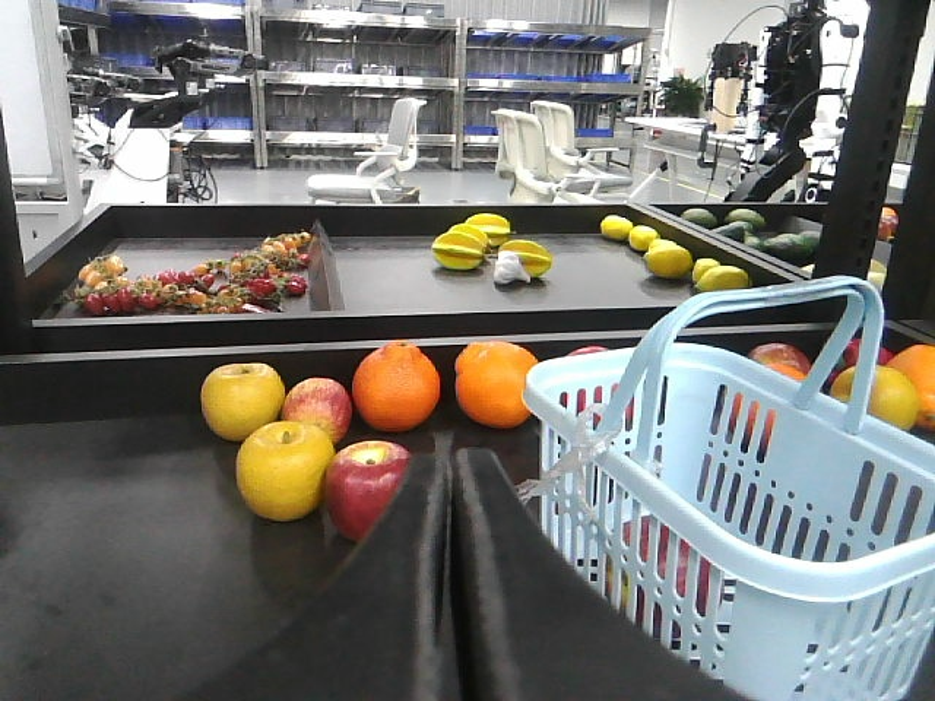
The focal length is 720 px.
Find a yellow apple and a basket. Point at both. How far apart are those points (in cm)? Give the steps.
Yellow apple: pixel (241, 393), depth ≈ 71.0 cm
Basket: pixel (748, 514), depth ≈ 59.2 cm
Gap across the image ≈ 45.5 cm
Depth gap = 71.0 − 59.2 = 11.8 cm
Distance = √(gap across the image² + depth gap²) = √(45.5² + 11.8²) = 47.0 cm
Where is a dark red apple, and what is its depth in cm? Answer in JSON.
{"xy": [783, 354], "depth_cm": 84.5}
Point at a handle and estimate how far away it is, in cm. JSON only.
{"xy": [865, 305], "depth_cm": 46.9}
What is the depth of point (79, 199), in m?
1.378
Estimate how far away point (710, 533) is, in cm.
36.5
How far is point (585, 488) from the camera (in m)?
0.470
